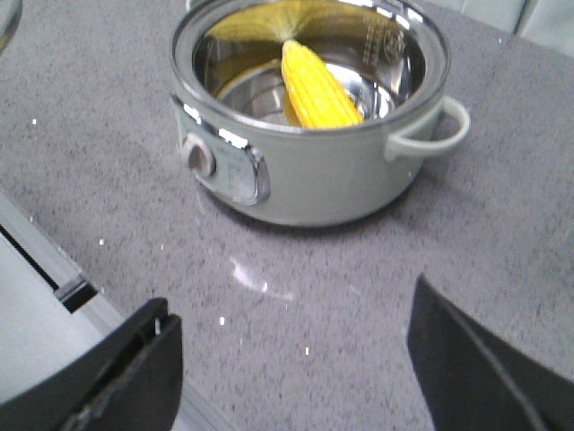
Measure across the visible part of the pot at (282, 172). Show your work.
Physical size ≈ 22.8 cm
Edges: (177, 113), (467, 113)
Apparent size = 467 − 177 = 290 px
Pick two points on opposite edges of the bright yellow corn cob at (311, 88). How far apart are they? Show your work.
Physical size ≈ 4.6 cm
Edges: (291, 101), (333, 75)
Apparent size = √((333 − 291)² + (101 − 75)²) = 49 px
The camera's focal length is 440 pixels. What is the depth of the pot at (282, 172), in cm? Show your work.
Distance from the camera = focal length × physical size ÷ apparent size = 440 × 22.8 ÷ 290 = 34.6 cm
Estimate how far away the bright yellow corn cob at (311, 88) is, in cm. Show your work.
Distance from the camera = focal length × physical size ÷ apparent size = 440 × 4.6 ÷ 49 = 41.3 cm
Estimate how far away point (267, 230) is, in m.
0.422
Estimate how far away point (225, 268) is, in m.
0.395
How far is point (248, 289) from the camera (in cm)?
38.2
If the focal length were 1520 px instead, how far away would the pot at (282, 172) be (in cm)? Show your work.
Distance from the camera = focal length × physical size ÷ apparent size = 1520 × 22.8 ÷ 290 = 119.5 cm
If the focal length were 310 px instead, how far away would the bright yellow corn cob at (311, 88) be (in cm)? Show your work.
Distance from the camera = focal length × physical size ÷ apparent size = 310 × 4.6 ÷ 49 = 29.1 cm
